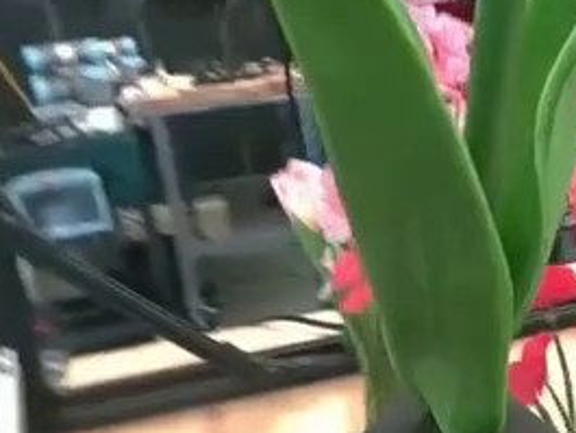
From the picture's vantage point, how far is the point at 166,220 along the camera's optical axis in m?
3.02

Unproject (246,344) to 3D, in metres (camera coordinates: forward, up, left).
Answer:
(0.861, -0.157, 0.048)

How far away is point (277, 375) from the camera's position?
76.1cm

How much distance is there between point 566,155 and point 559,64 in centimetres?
1.2

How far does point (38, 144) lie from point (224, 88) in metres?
0.71

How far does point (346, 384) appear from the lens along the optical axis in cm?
75.1

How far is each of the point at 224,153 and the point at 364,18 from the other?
3.07m

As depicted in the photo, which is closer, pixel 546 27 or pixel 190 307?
pixel 546 27

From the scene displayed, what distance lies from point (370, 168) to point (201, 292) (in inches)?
119.75

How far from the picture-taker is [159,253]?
301.2 cm

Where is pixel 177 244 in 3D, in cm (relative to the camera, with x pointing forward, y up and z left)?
(297.2, -12.2, 44.4)

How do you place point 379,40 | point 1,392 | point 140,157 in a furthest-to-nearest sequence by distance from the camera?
point 140,157 > point 1,392 > point 379,40

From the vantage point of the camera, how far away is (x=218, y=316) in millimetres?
3011

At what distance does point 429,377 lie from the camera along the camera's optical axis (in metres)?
0.09

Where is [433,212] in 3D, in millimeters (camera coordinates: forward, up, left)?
(82, 1, -17)

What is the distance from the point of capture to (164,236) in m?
3.04

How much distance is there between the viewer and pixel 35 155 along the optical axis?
2.58 m

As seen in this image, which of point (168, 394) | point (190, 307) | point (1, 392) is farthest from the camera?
point (190, 307)

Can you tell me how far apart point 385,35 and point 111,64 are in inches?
112.77

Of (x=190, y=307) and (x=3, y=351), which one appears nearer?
(x=3, y=351)

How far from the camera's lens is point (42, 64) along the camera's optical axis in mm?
2631
